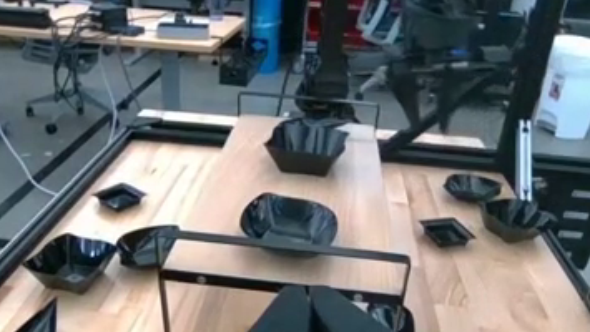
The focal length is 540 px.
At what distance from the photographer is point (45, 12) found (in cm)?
230.9

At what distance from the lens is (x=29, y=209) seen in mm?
2371

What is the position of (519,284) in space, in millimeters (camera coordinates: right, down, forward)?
(296, 158, 717)

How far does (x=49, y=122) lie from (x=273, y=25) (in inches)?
71.89

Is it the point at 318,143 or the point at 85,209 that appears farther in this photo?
the point at 85,209

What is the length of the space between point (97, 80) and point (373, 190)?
10.896ft

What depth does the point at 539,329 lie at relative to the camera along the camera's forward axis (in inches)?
24.91

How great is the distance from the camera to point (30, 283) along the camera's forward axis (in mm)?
623

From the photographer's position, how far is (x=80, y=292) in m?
0.612

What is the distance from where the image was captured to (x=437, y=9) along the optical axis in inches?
24.88

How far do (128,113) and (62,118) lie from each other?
44.1 centimetres

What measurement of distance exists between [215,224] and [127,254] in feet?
0.725

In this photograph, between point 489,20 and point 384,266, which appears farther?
point 489,20

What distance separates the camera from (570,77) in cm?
363.0

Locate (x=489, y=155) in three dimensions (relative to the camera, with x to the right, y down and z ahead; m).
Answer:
(0.372, -0.018, 1.066)

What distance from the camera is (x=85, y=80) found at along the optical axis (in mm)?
3508

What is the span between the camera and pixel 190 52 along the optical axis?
2215mm

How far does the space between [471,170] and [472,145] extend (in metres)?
0.095

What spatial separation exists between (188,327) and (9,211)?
2132mm

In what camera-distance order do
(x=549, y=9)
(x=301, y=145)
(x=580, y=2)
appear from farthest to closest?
(x=580, y=2)
(x=549, y=9)
(x=301, y=145)

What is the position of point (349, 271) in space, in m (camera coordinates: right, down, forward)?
(0.045, 0.089, 0.449)

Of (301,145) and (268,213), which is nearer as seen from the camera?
(268,213)

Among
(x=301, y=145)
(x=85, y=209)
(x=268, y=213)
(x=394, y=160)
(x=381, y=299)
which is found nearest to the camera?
(x=381, y=299)
